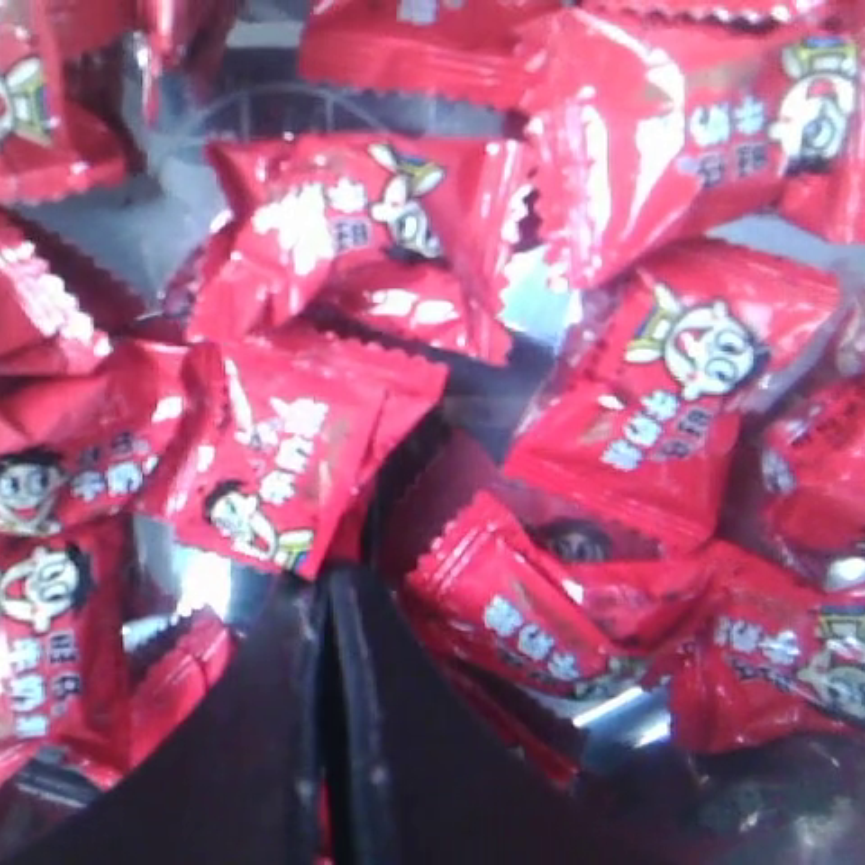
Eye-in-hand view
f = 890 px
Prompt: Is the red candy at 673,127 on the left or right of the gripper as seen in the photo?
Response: Right, no doubt.

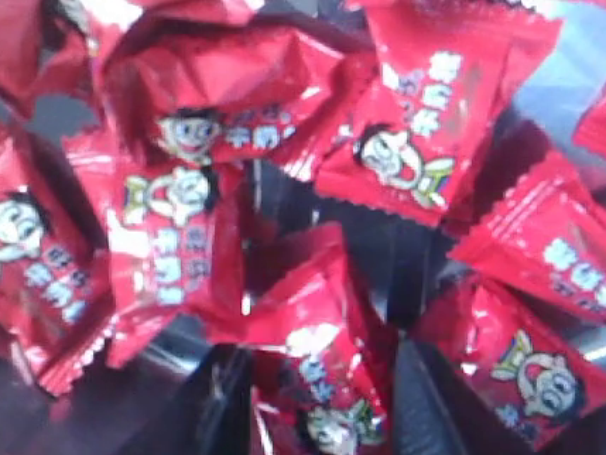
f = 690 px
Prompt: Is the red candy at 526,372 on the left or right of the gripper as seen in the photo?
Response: Right, no doubt.

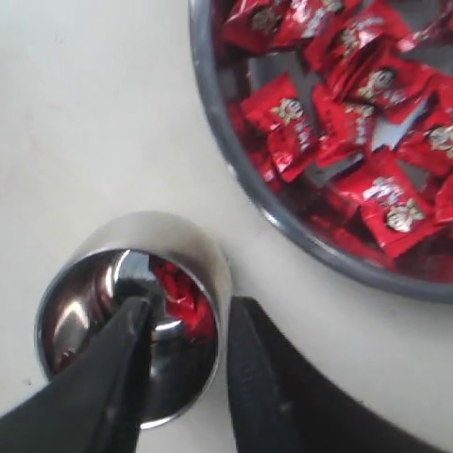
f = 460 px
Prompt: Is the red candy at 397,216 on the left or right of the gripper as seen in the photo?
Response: Right, no doubt.

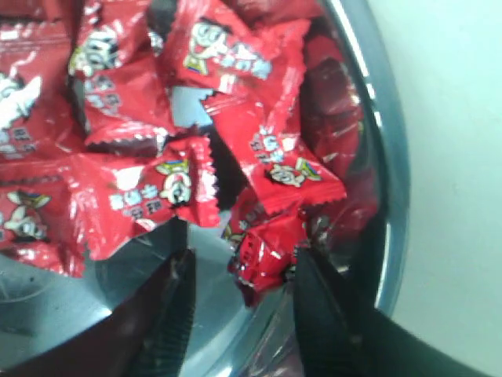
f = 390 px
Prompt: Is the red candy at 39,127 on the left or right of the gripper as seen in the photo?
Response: Left, no doubt.

